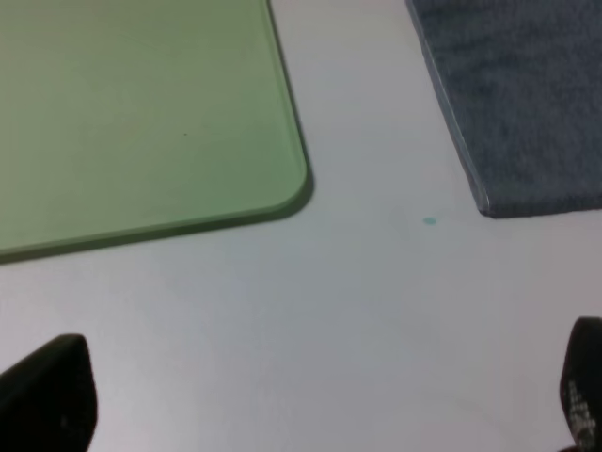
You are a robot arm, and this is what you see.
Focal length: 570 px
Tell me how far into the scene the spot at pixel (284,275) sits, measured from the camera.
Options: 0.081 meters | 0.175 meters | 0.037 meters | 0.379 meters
0.379 meters

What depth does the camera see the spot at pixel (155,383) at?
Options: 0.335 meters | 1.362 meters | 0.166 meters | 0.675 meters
0.335 meters

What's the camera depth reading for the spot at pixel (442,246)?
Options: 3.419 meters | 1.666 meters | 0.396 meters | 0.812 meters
0.396 meters

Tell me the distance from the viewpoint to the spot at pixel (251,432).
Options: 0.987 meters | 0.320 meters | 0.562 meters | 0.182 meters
0.320 meters

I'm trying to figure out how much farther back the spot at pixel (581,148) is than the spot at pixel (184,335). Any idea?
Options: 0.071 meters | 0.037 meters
0.071 meters

